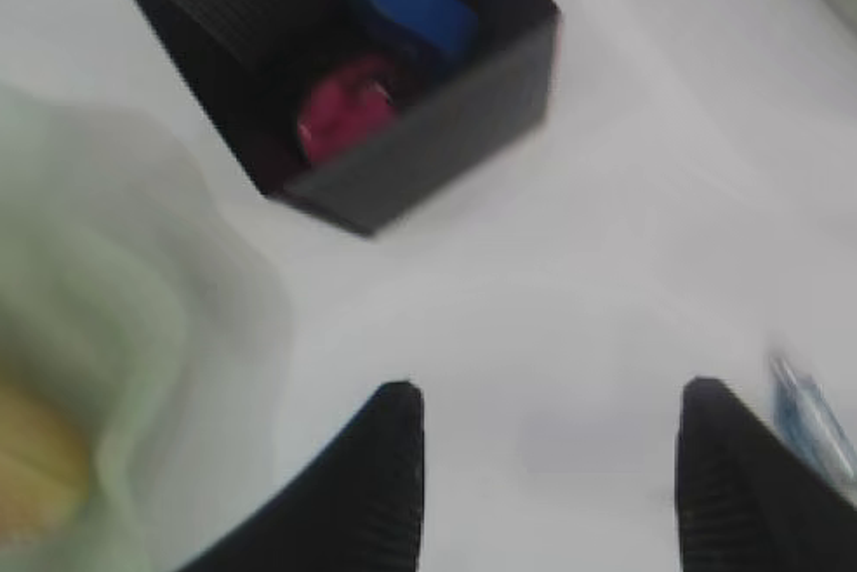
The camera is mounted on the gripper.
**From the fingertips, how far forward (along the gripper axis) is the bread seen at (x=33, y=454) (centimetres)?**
8.9 centimetres

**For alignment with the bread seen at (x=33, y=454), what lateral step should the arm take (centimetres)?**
left 13.6 centimetres

